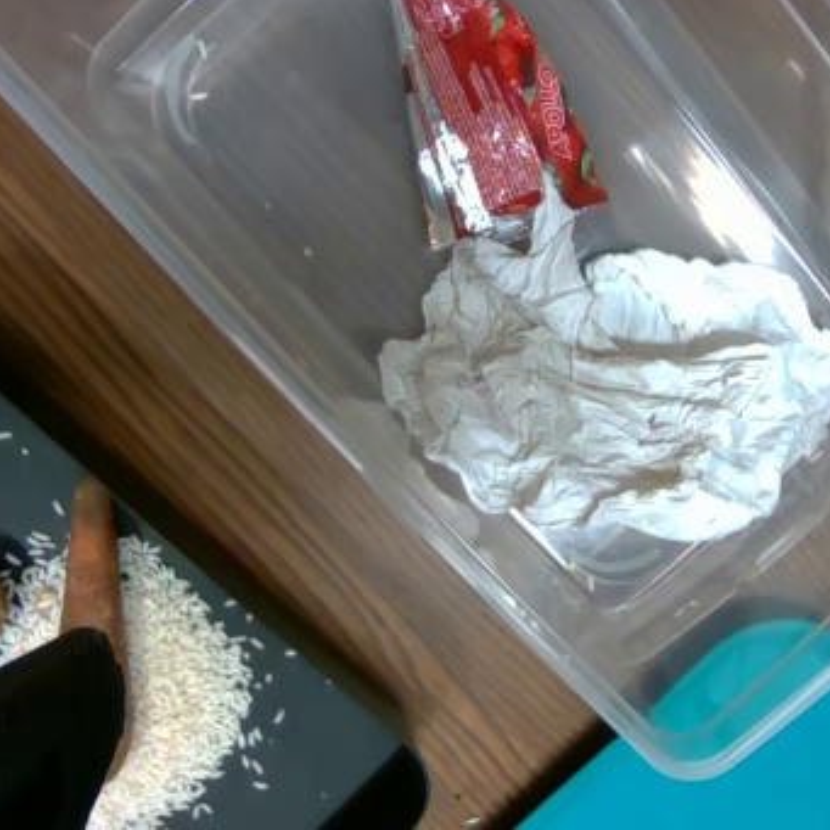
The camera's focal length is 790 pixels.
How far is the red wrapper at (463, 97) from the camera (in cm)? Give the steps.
Physical span ≈ 5.3 cm
Opposite edges: (411, 106), (560, 83)
Span in the image = √((560 − 411)² + (106 − 83)²) = 151 px
Depth = focal length × physical span ÷ span in the image = 790 × 5.3 ÷ 151 = 27.7 cm
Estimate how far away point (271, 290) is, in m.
0.302
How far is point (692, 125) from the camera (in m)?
0.316
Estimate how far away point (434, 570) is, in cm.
33.0
